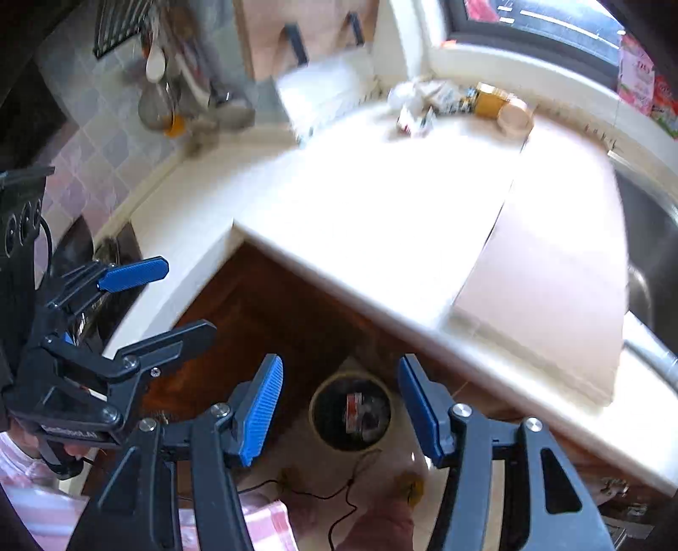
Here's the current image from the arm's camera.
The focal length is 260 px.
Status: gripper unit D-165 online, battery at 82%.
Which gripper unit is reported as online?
D-165
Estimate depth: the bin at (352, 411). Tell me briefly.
Maybe 0.804 m.
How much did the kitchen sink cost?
Can't tell from the photo.
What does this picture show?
A wide-angle view of a kitchen with a pale countertop, a sink by a window, hanging utensils, and black gripper fingers with blue pads in the foreground.
